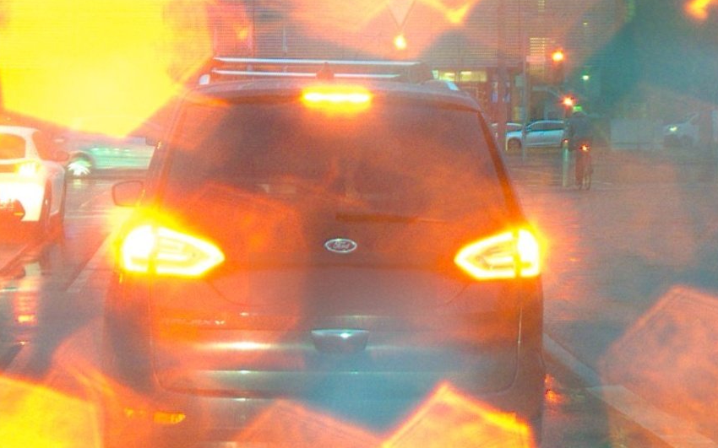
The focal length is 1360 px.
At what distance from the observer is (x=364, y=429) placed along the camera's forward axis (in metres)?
5.07

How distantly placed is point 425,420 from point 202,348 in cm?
86

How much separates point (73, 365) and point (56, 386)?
111mm

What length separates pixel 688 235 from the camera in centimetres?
1651

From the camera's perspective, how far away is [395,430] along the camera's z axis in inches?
199

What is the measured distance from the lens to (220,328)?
5083mm

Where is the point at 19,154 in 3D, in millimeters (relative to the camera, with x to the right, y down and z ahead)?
(-4512, -873, 18013)

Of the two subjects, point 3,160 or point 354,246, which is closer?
point 354,246

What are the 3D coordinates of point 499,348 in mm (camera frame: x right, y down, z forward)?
(529, 449, 5212)

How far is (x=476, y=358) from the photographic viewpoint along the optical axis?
5129mm

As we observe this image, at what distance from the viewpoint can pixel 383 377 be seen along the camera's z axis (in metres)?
5.07

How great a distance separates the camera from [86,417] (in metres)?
5.07

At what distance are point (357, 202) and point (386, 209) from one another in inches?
4.5

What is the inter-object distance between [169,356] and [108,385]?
242 millimetres

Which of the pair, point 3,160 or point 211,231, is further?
point 3,160

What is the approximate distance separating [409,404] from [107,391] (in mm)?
1104

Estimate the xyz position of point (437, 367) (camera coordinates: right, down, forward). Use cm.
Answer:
(29, 51, 510)

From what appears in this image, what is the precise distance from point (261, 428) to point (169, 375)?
396 millimetres

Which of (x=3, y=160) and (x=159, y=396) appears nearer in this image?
(x=159, y=396)

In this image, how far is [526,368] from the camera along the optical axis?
17.0 ft

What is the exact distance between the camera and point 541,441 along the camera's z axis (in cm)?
515
